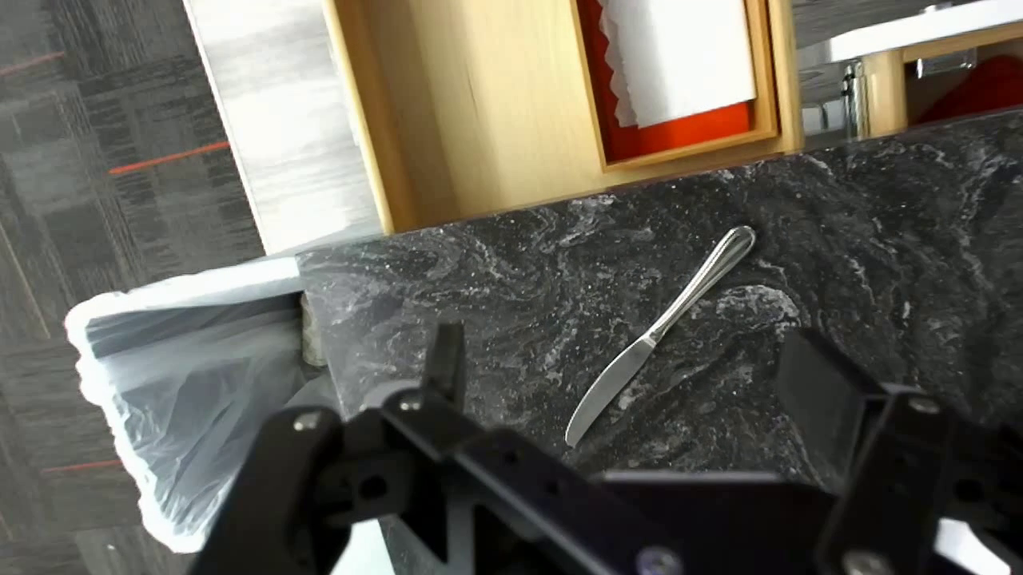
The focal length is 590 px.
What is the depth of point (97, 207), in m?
1.504
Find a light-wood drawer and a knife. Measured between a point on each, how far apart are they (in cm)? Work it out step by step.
Light-wood drawer: at (479, 105), depth ≈ 59.3 cm
Knife: at (616, 378), depth ≈ 48.2 cm
Difference across the image ≈ 28.7 cm
Depth difference = 59.3 − 48.2 = 11.1 cm
Distance = √(difference across the image² + depth difference²) = √(28.7² + 11.1²) = 30.8 cm
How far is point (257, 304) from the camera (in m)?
1.055
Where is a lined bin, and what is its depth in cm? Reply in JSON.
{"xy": [201, 399], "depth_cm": 88.7}
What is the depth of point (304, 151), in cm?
138.0
